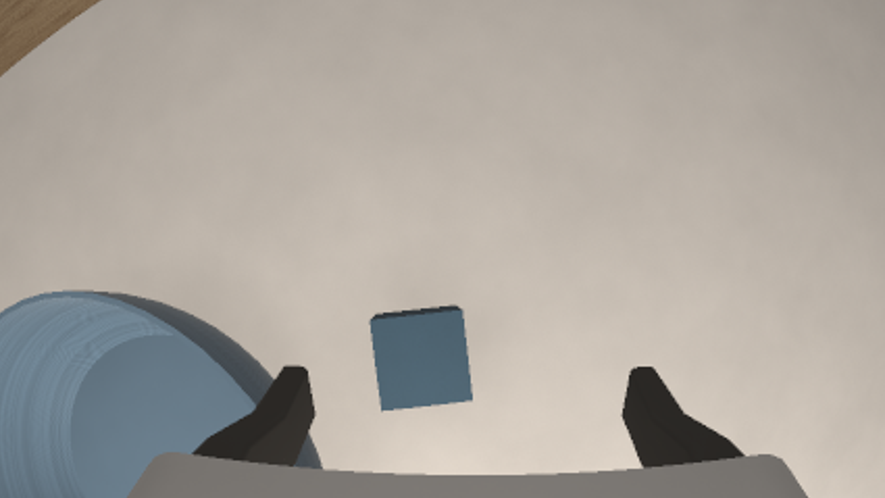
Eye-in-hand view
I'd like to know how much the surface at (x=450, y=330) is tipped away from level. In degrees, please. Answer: approximately 0°
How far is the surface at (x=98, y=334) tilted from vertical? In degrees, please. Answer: approximately 29°
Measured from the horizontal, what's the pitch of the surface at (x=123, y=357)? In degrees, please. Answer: approximately 1°
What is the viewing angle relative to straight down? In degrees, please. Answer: approximately 4°
